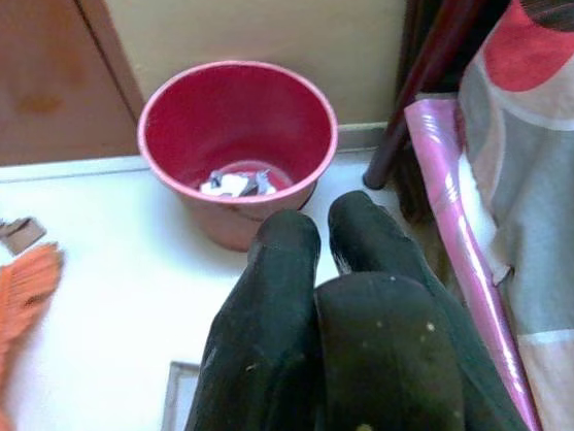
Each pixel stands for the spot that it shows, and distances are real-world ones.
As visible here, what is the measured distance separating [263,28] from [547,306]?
517 mm

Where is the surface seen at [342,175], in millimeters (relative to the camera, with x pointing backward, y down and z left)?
(-881, -85, -118)

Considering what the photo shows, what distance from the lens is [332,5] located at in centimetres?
58.9

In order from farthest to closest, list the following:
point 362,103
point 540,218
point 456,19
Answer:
point 362,103
point 456,19
point 540,218

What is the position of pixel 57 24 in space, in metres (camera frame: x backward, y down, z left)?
(-0.586, -0.269, 0.322)

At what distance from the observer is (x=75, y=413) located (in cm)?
70.5

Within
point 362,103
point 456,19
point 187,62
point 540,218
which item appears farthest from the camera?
point 362,103

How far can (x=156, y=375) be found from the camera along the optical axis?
2.385ft

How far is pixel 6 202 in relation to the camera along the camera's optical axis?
85.6 cm

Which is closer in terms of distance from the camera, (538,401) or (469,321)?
(469,321)

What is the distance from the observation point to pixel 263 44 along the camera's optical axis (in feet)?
2.124

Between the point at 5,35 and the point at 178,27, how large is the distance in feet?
0.795

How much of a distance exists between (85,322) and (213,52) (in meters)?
0.524

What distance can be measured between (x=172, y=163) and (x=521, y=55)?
1.752ft

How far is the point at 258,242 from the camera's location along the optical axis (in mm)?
85

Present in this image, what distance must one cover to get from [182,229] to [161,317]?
6.75 inches

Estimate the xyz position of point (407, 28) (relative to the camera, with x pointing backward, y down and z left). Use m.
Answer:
(-0.603, -0.276, -0.178)

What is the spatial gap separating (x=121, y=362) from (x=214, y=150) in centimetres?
41.6

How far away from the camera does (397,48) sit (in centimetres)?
67.2

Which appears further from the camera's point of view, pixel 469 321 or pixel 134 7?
pixel 134 7

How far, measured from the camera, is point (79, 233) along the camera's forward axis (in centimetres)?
83.2

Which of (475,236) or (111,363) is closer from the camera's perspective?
(475,236)

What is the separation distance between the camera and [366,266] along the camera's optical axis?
7.4 centimetres
